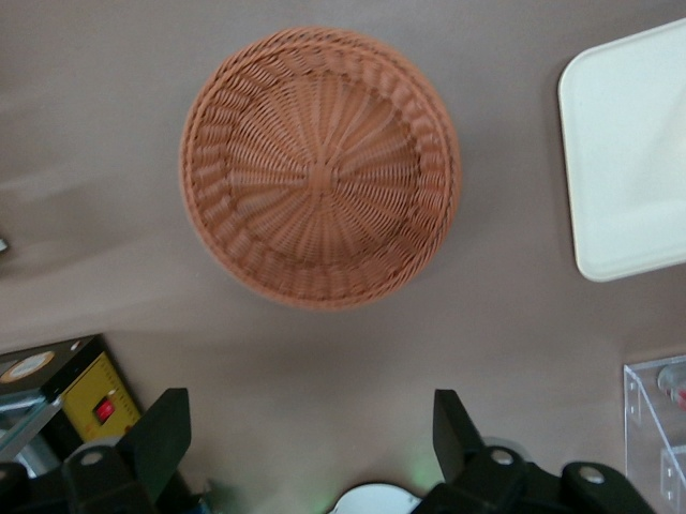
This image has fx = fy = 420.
In reality, the basket at (319, 165) is 29cm wide.
The basket at (319, 165) lies at roughly 47cm from the camera.
